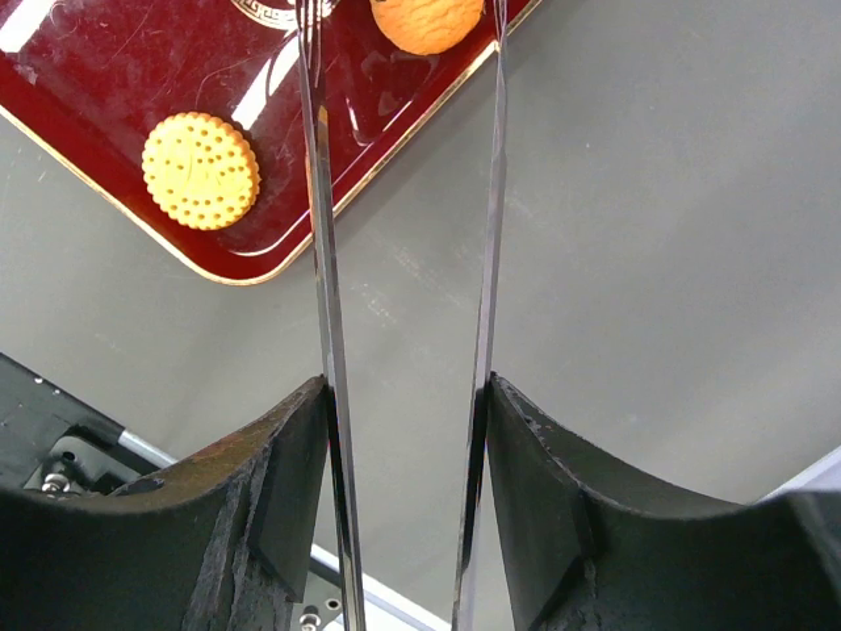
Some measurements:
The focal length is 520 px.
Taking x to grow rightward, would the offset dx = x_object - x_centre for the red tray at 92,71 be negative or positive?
negative
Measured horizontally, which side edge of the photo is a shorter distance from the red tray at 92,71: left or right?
left
